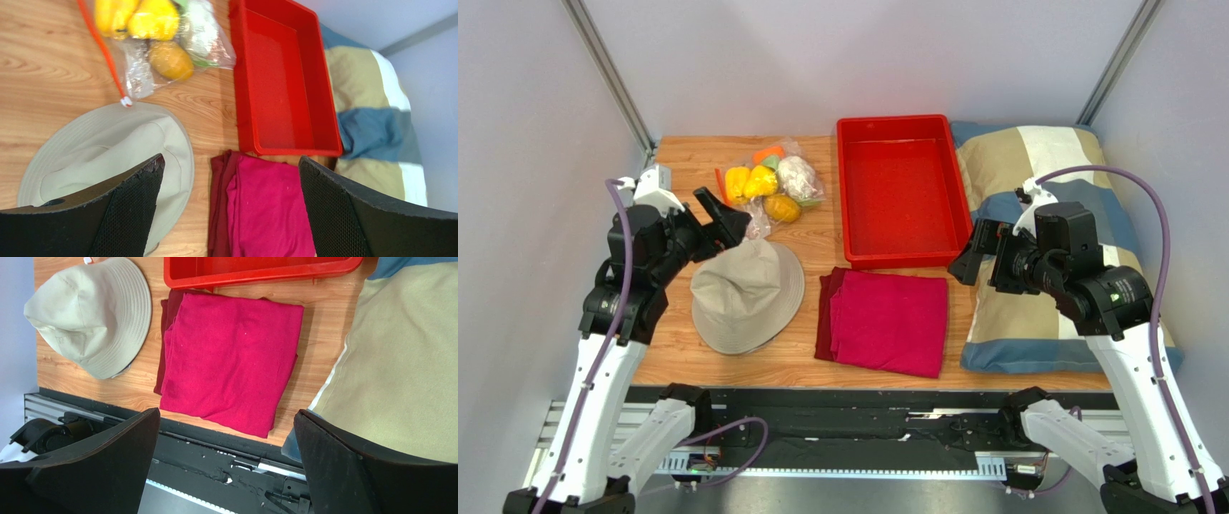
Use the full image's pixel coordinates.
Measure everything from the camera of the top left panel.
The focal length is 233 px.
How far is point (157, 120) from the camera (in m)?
0.41
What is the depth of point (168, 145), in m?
0.41
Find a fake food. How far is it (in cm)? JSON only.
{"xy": [153, 32], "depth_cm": 38.0}
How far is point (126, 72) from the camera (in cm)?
38.7
